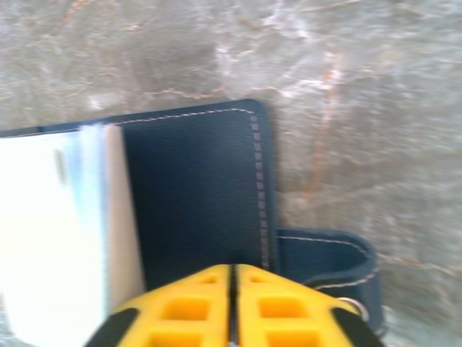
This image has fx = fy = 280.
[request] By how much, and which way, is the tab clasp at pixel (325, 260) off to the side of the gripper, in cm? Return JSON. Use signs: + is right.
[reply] {"right_cm": 2.8}
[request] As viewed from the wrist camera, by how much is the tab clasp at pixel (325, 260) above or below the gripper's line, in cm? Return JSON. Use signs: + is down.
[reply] {"down_cm": -1.0}
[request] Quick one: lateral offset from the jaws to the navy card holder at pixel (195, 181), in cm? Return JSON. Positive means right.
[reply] {"right_cm": -1.4}
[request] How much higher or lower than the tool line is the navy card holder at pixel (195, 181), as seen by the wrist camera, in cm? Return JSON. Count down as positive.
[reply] {"down_cm": -2.7}
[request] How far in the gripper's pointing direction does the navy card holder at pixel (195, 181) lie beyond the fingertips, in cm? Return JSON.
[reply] {"result_cm": 1.7}
